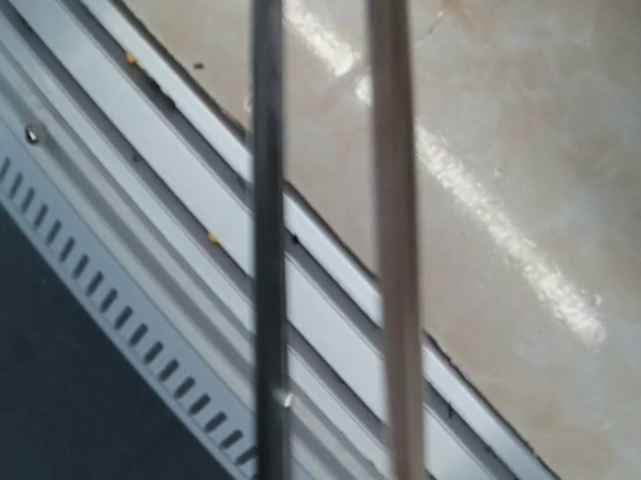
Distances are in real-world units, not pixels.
(1) How far off is pixel x=40, y=428 from pixel x=169, y=24?
Solution: About 253 mm apart.
(2) What's the depth to pixel x=40, y=428?
Solution: Looks like 345 mm.
(3) Which object lies further away from the lens, pixel x=465, y=120 or pixel x=33, y=420?
Solution: Farther: pixel x=33, y=420
(4) depth from camera for pixel x=198, y=412
Solution: The depth is 280 mm.
(5) please estimate depth for pixel x=520, y=187
Solution: Pixel x=520, y=187 sits about 191 mm away.
(6) Tell me the distance between pixel x=33, y=420 and pixel x=198, y=412.
Solution: Just about 138 mm.
(7) Distance from pixel x=316, y=433 to pixel x=465, y=120?
Solution: That's roughly 143 mm.
